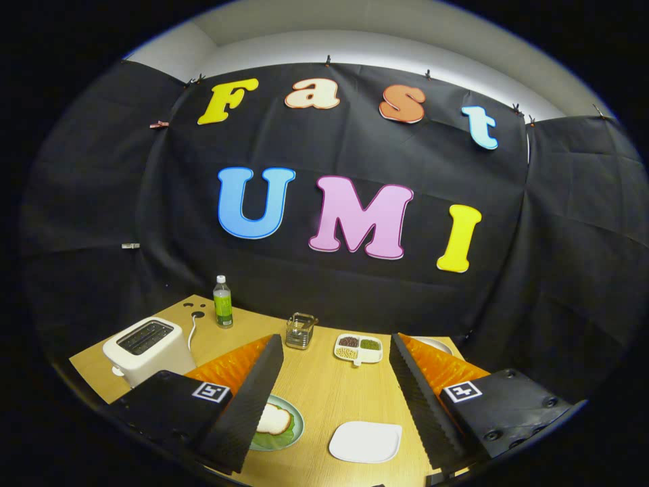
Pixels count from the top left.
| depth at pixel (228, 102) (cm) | 78.9 |
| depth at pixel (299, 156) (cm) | 78.2 |
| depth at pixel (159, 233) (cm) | 93.1 |
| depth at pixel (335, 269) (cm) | 80.8 |
